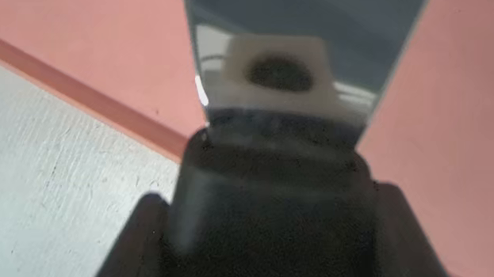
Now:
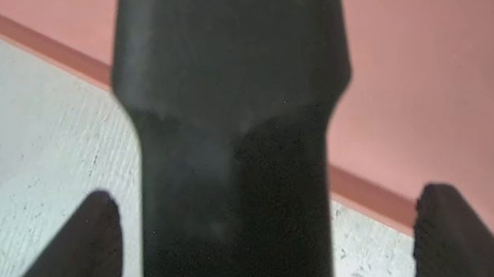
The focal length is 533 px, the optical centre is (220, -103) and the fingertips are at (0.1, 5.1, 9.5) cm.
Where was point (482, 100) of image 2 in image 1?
[426, 138]
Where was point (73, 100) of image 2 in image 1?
[34, 111]
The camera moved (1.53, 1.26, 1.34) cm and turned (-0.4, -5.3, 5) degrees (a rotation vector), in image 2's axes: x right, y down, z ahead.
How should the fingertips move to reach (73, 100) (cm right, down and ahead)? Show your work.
Match in image 1: (34, 111)
Lens distortion: small
With the camera's turn undone = (34, 111) rotated by (0.4, 5.3, -5) degrees = (107, 114)
Parallax in x = 107 − 73 = 34 px
Pixels from centre = 107 − 220 = -113 px
Depth = (focal length × move right − pixels from centre × move ahead) ÷ parallax = (533 × 1.53 − (-113) × 1.34) ÷ 34 = (815.49 − (-151.42)) ÷ 34 = 966.91 ÷ 34 = 28.4 cm
Right of the camera ≈ -7.9 cm
Down from the camera ≈ 10.2 cm
From the fingertips = (right, down, depth) − fingertips = (-7.9, 10.2, 28.4) − (0.1, 5.1, 9.5) = (-8.0, 5.1, 18.9) cm
If I closed now, would that point be between the fingertips? no
